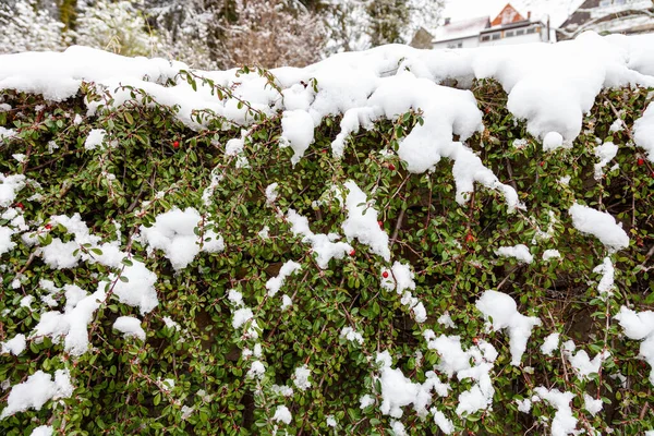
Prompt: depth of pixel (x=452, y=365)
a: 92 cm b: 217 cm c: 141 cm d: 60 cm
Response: d

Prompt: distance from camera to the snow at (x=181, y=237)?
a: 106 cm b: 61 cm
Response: b

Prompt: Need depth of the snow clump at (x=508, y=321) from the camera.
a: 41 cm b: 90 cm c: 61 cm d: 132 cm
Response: c

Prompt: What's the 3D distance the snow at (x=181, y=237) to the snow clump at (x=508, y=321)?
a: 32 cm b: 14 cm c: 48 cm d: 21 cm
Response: c

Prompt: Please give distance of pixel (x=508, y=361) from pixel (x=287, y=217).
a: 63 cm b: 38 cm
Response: b

